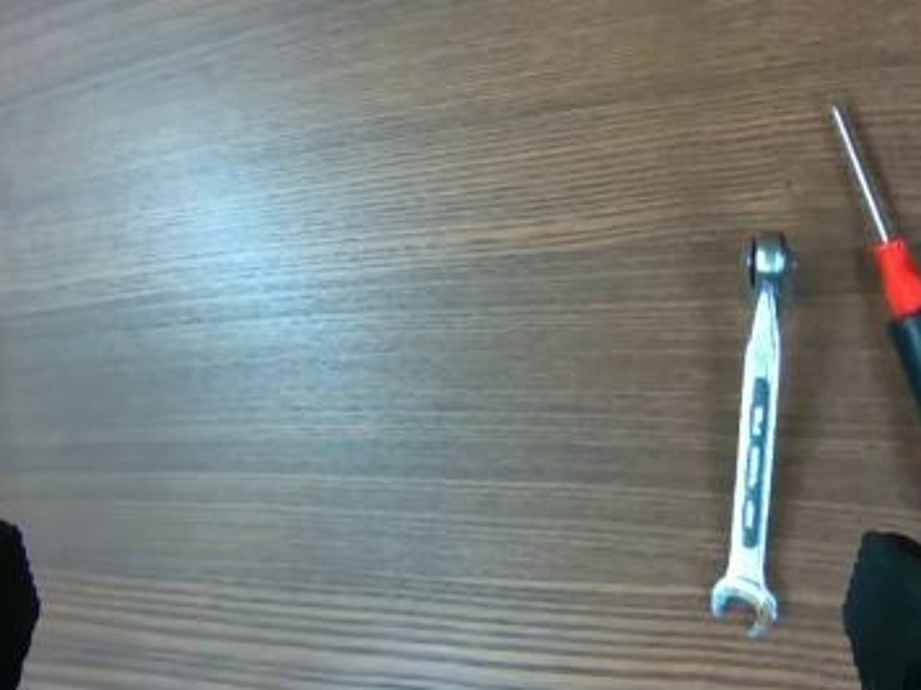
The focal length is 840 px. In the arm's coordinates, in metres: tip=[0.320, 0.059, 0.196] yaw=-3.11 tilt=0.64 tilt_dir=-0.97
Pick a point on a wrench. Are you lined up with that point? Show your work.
Wrench: pixel (753, 434)
Where the gripper would land if lowered vertically: (667, 419)
Gap right in the image ≈ 0.028 m
Gap up in the image ≈ -0.003 m
Image right, in the arm's axes = (cos(yaw), sin(yaw)) = (cos(-3.11), sin(-3.11)) = (-1.000, -0.032)
Image up, in the arm's axes = (-sin(yaw), cos(yaw)) = (0.032, -1.000)
Move = gap right * image right + gap up * image up = 0.028 * (-1.000, -0.032) + (-0.003) * (0.032, -1.000) = (-0.028, 0.002) m
Goal = tip + move = (0.320, 0.059) + (-0.028, 0.002) = (0.292, 0.061) m
Distance to move = sqrt((-0.028)^2 + 0.002^2) = 0.028 m
Lined up (within 0.02 m)? 0.028 >= 0.02, so no
